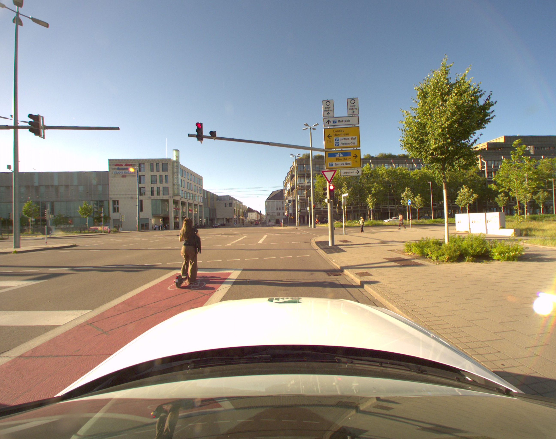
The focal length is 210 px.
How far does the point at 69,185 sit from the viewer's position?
59.6 metres

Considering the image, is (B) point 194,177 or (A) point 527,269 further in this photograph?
(B) point 194,177

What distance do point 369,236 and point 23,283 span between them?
52.8 ft

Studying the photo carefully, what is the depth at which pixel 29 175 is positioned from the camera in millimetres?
58615

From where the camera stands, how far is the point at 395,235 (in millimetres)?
14964

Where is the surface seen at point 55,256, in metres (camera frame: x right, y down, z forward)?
(-10.10, 1.70, 9.26)

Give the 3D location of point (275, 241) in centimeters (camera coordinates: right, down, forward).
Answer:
(-42, 156, 1417)

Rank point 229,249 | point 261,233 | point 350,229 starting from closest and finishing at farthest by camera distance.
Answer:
point 229,249 → point 261,233 → point 350,229

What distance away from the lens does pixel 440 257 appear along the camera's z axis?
20.7ft

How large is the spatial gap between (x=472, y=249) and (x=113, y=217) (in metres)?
76.6

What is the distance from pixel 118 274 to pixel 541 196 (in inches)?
2934

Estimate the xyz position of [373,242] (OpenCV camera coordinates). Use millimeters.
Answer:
(5001, 1331, 11396)

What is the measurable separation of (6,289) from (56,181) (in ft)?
264

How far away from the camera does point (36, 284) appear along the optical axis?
508 centimetres

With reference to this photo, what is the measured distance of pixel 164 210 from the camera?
6373 cm

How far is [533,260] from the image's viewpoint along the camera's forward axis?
18.6ft

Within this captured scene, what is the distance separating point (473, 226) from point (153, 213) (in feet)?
227

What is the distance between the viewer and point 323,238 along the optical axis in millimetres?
15083

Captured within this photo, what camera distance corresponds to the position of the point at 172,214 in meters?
62.2

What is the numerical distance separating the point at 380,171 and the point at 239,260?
188ft

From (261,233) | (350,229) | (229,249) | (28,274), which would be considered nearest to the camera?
(28,274)

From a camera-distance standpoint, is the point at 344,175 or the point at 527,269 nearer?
the point at 527,269

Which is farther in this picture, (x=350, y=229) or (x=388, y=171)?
(x=388, y=171)
